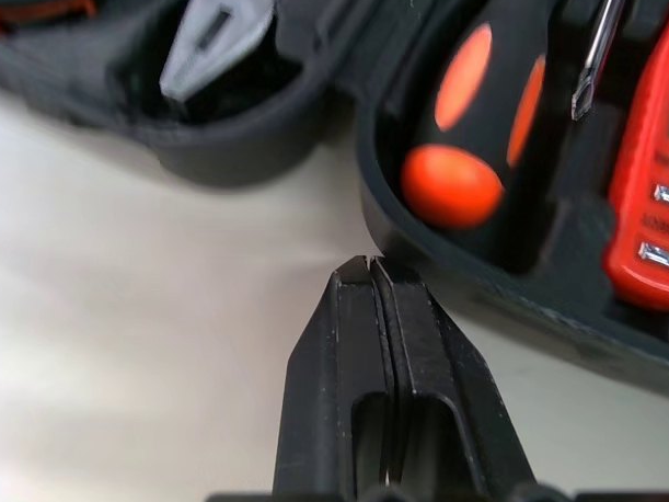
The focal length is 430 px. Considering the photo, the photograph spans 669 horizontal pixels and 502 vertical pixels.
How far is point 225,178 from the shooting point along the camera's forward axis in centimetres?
10.4

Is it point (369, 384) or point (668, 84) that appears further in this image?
point (668, 84)

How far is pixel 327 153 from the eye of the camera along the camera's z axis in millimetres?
114

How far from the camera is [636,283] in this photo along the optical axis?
0.084 meters

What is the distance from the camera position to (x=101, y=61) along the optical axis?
0.095 meters

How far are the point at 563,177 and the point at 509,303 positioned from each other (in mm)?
36

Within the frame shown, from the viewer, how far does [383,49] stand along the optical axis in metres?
0.097

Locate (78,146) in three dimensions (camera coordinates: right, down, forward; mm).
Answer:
(-67, -28, 112)

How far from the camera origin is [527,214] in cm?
10.0

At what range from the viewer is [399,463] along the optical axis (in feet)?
0.211

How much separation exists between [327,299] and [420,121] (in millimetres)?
48

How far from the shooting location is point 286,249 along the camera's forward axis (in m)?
0.105

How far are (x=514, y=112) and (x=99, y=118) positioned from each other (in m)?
0.089

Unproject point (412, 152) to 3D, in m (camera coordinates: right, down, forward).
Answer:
(0.017, -0.021, 0.094)

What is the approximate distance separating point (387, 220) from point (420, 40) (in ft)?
0.153

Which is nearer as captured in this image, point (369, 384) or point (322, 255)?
point (369, 384)

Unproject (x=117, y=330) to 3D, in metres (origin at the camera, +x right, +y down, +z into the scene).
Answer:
(-0.050, 0.018, 0.098)

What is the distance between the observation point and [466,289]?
0.082 m

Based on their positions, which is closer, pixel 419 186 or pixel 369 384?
pixel 369 384

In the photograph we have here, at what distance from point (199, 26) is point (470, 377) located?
0.092 meters

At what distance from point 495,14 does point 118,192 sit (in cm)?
10.0
